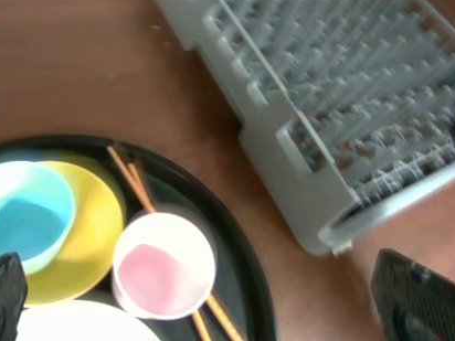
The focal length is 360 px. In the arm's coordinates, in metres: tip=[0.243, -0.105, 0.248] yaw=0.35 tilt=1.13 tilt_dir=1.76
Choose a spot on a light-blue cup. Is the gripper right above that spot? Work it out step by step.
Light-blue cup: at (13, 211)
Where the gripper would land: below the picture
Error right in the picture ≈ -0.095 m
Error up in the picture ≈ 0.103 m
Picture right, in the arm's axes = (cos(yaw), sin(yaw)) = (cos(0.35), sin(0.35)) = (0.939, 0.343)
Picture up, in the arm's axes = (-sin(yaw), cos(yaw)) = (-0.343, 0.939)
Move = error right × picture right + error up × picture up = -0.095 × (0.939, 0.343) + 0.103 × (-0.343, 0.939) = (-0.125, 0.064) m
New position = tip + move = (0.243, -0.105) + (-0.125, 0.064) = (0.118, -0.041) m
Distance to move = √((-0.125)² + 0.064²) = 0.140 m
Lined up (within 0.02 m)? 0.140 ≥ 0.02, so no
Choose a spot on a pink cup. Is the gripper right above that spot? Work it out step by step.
Pink cup: at (162, 259)
Where the gripper would land: below the picture
Error right in the picture ≈ 0.029 m
Error up in the picture ≈ 0.071 m
Picture right, in the arm's axes = (cos(yaw), sin(yaw)) = (cos(0.35), sin(0.35)) = (0.939, 0.343)
Picture up, in the arm's axes = (-sin(yaw), cos(yaw)) = (-0.343, 0.939)
Move = error right × picture right + error up × picture up = 0.029 × (0.939, 0.343) + 0.071 × (-0.343, 0.939) = (0.003, 0.077) m
New position = tip + move = (0.243, -0.105) + (0.003, 0.077) = (0.246, -0.028) m
Distance to move = √(0.003² + 0.077²) = 0.077 m
Lined up (within 0.02 m)? 0.077 ≥ 0.02, so no
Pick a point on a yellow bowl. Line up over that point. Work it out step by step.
Yellow bowl: at (74, 272)
Where the gripper would land: below the picture
Error right in the picture ≈ -0.038 m
Error up in the picture ≈ 0.060 m
Picture right, in the arm's axes = (cos(yaw), sin(yaw)) = (cos(0.35), sin(0.35)) = (0.939, 0.343)
Picture up, in the arm's axes = (-sin(yaw), cos(yaw)) = (-0.343, 0.939)
Move = error right × picture right + error up × picture up = -0.038 × (0.939, 0.343) + 0.060 × (-0.343, 0.939) = (-0.056, 0.043) m
New position = tip + move = (0.243, -0.105) + (-0.056, 0.043) = (0.187, -0.062) m
Distance to move = √((-0.056)² + 0.043²) = 0.071 m
Lined up to begin with (within 0.02 m)? 0.071 ≥ 0.02, so no
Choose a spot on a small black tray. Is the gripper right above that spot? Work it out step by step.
Small black tray: at (241, 290)
Where the gripper would land: below the picture
Error right in the picture ≈ 0.123 m
Error up in the picture ≈ 0.069 m
Picture right, in the arm's axes = (cos(yaw), sin(yaw)) = (cos(0.35), sin(0.35)) = (0.939, 0.343)
Picture up, in the arm's axes = (-sin(yaw), cos(yaw)) = (-0.343, 0.939)
Move = error right × picture right + error up × picture up = 0.123 × (0.939, 0.343) + 0.069 × (-0.343, 0.939) = (0.092, 0.107) m
New position = tip + move = (0.243, -0.105) + (0.092, 0.107) = (0.335, 0.002) m
Distance to move = √(0.092² + 0.107²) = 0.141 m
Lined up (within 0.02 m)? 0.141 ≥ 0.02, so no
